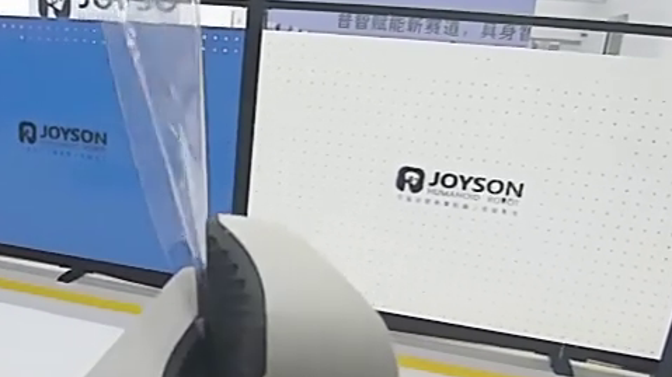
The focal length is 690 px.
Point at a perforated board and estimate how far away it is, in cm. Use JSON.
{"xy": [598, 150], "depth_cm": 210.9}
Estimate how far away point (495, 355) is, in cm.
231.8
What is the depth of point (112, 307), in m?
2.514
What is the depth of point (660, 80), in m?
1.994
